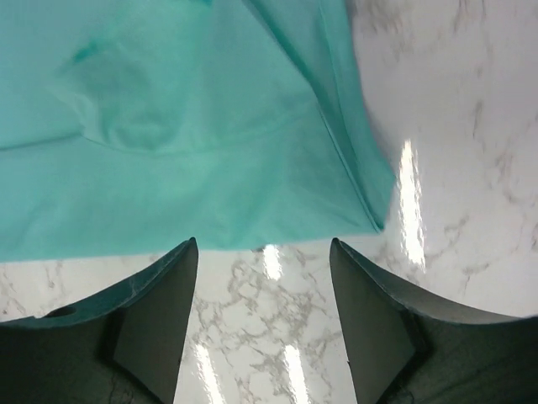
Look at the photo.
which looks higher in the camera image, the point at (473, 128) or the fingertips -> The point at (473, 128) is higher in the camera image.
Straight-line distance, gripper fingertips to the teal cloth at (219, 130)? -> Distance is 121mm.
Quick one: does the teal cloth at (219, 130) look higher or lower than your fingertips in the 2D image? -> In the 2D image, the teal cloth at (219, 130) appears higher than the fingertips.
